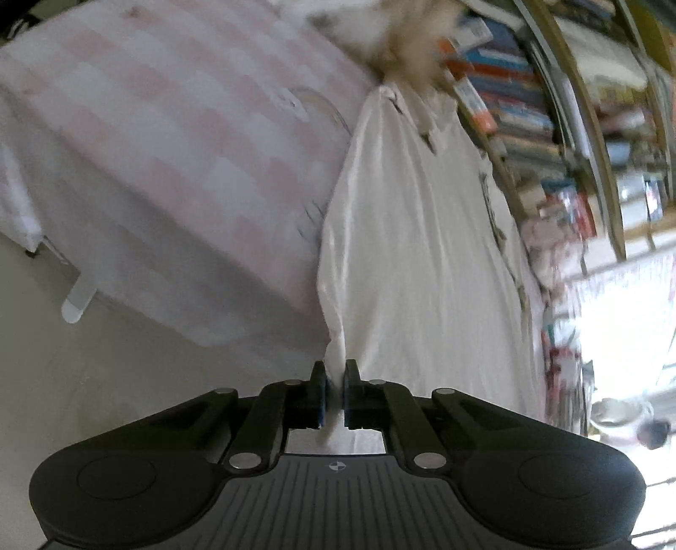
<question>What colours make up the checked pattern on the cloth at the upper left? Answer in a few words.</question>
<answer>Pink and white</answer>
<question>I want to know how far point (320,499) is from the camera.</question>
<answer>48 mm</answer>
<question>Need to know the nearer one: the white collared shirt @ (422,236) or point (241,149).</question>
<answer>point (241,149)</answer>
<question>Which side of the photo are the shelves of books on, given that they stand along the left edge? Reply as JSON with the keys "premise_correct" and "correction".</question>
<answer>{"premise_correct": false, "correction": "The shelves of books are on the right side of the photo, not along the left edge."}</answer>
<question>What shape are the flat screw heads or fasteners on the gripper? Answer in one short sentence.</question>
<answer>They are round.</answer>
